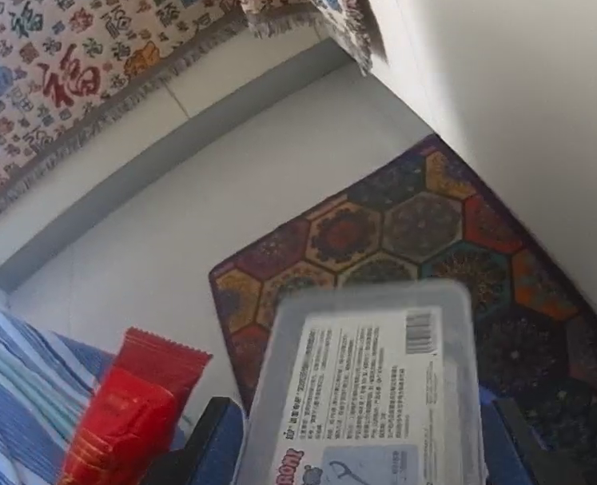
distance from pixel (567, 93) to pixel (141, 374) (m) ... 0.32
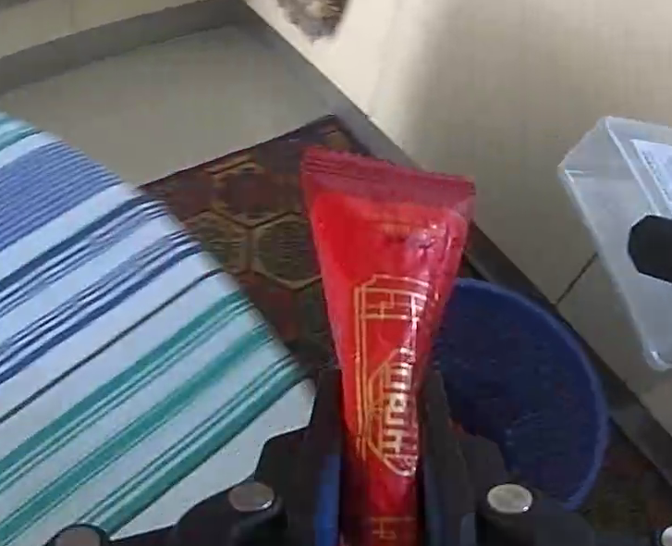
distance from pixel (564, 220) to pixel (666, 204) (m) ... 0.49
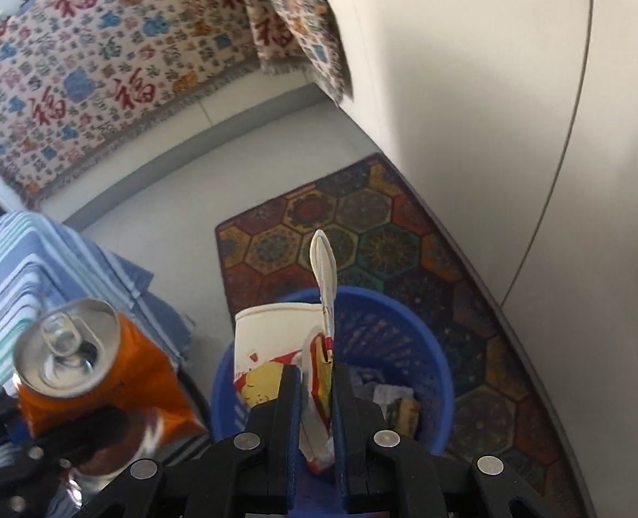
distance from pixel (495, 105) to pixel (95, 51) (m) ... 0.91
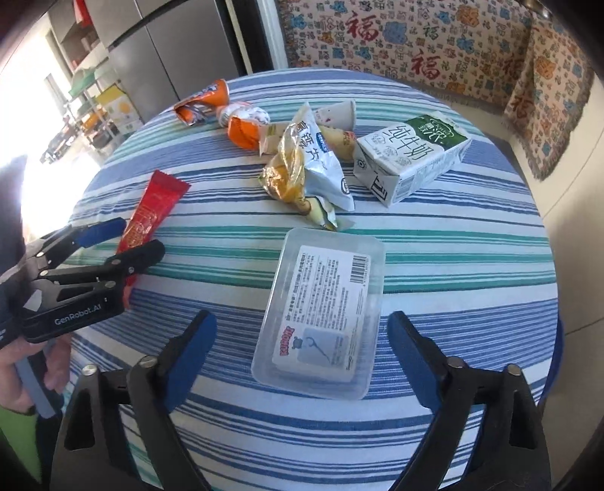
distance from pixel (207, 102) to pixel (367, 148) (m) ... 0.23
